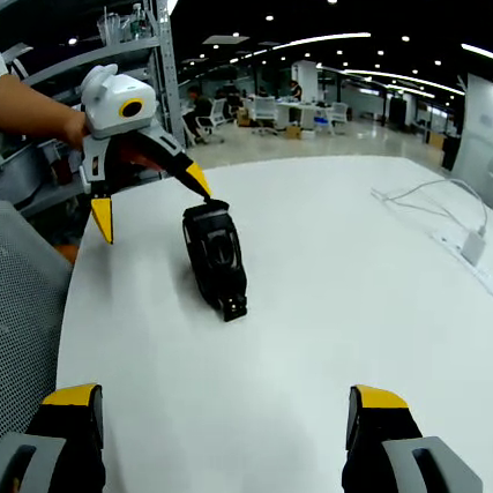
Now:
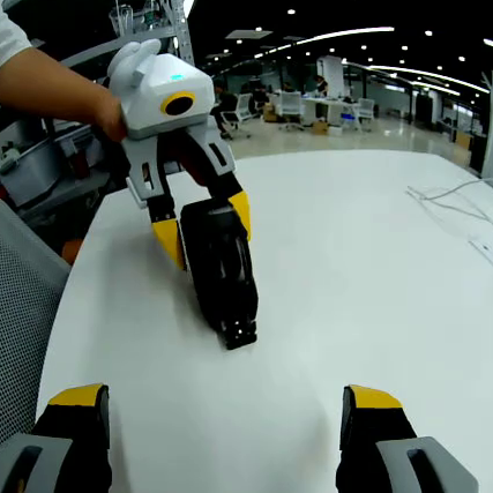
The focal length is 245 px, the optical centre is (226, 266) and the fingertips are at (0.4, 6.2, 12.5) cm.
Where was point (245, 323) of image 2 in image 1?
[236, 300]
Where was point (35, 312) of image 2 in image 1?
[43, 305]
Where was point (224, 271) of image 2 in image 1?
[223, 258]
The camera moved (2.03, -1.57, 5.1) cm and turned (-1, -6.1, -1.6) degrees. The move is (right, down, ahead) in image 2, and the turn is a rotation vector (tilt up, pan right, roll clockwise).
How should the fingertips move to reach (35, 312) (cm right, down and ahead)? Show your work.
Same point in image 1: (43, 305)
Lens distortion: too large to triangulate
Estimated depth: about 23.5 cm
Right of the camera: about -23.9 cm
Down from the camera: about 5.7 cm
Offset = (right, down, depth) - fingertips = (-23.9, 5.7, 23.5) - (0.4, 6.2, 12.5) = (-24.3, -0.5, 11.0) cm
Between the fingers? no
